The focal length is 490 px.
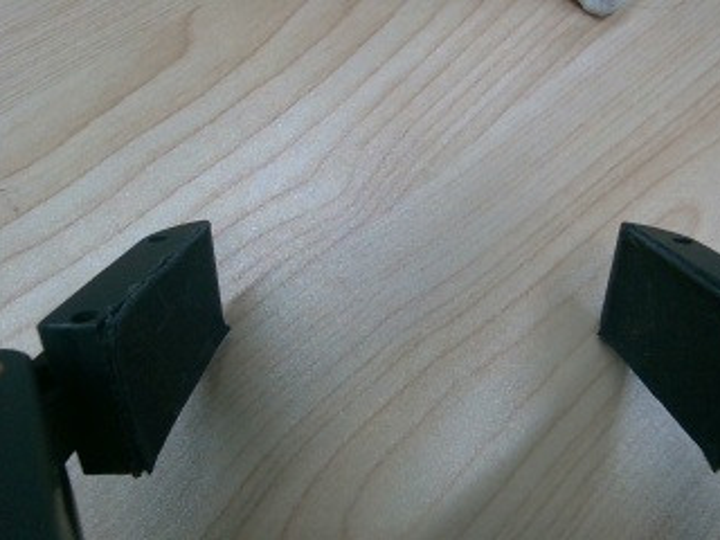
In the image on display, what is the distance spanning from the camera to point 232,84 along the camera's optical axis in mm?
127

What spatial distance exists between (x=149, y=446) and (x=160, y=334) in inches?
0.61

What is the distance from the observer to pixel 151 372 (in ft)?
0.228

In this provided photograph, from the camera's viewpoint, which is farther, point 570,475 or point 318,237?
point 318,237

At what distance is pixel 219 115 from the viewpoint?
12.3 centimetres

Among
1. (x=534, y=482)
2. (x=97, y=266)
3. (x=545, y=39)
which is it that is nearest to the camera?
(x=534, y=482)

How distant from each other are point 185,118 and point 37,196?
0.125ft

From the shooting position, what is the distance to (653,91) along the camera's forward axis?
0.403 feet

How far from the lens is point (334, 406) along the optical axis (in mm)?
93

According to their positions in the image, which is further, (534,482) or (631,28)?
(631,28)

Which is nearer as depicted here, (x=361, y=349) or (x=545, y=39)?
(x=361, y=349)

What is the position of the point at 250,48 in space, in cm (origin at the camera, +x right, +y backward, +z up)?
(-2.9, -13.2, 6.0)

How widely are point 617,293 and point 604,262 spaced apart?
0.022 m

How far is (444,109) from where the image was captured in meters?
0.122

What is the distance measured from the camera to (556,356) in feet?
0.311

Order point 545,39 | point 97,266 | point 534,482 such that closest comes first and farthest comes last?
point 534,482 < point 97,266 < point 545,39

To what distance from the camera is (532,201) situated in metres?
0.110

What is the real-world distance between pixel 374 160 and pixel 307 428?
0.204 feet

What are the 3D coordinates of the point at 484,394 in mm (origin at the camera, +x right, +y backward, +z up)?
(24, -92, -24)

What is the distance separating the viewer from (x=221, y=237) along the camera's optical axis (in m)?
0.109

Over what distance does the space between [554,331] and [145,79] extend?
0.387ft

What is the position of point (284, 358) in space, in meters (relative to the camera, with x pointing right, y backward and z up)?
(-0.015, -0.097, -0.018)
